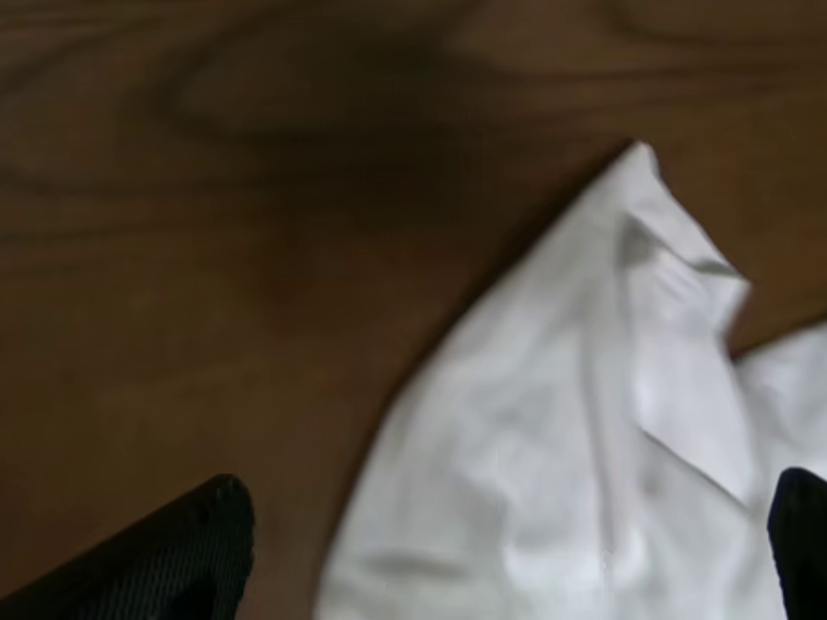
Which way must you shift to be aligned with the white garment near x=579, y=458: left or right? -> right
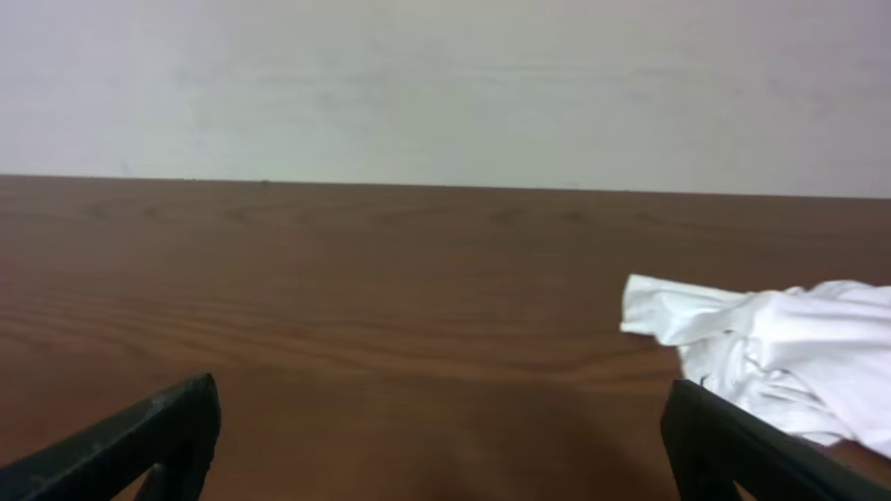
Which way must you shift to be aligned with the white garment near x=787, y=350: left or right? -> right
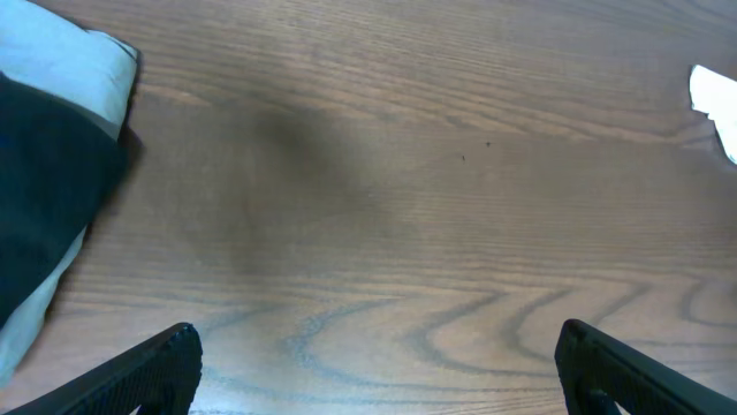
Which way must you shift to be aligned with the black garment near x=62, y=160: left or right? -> left
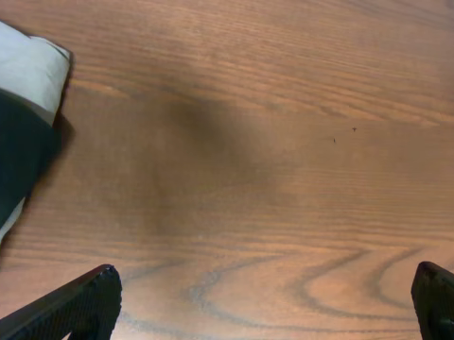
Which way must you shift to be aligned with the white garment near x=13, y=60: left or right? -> left
